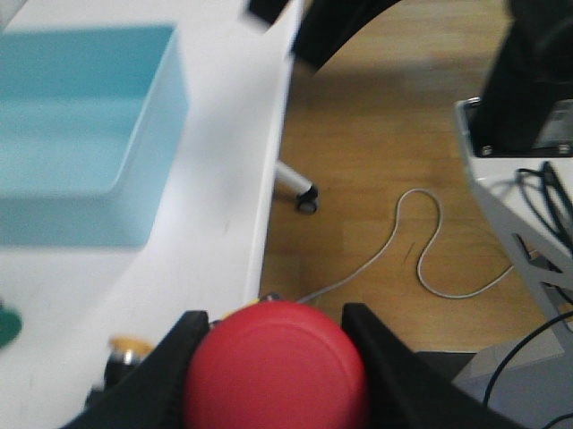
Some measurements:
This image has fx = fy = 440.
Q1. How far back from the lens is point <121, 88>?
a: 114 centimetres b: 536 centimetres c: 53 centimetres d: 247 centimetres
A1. c

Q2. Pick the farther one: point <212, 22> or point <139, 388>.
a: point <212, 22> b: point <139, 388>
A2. a

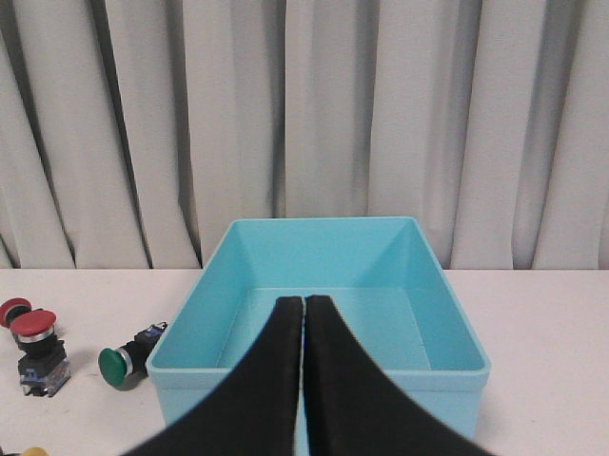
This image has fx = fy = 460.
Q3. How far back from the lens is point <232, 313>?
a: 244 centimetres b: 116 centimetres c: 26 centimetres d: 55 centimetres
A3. d

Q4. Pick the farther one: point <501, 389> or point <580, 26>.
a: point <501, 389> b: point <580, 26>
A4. b

